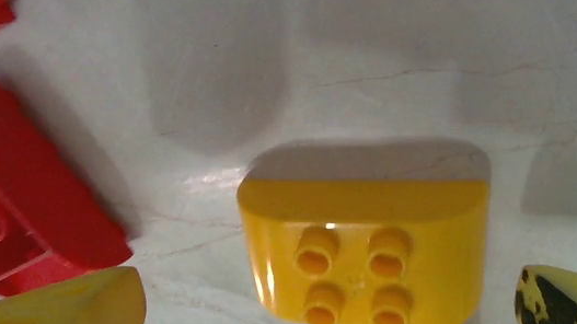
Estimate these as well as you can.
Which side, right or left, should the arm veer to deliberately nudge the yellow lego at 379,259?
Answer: Right.
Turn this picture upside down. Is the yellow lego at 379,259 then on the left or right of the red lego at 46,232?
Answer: Left.
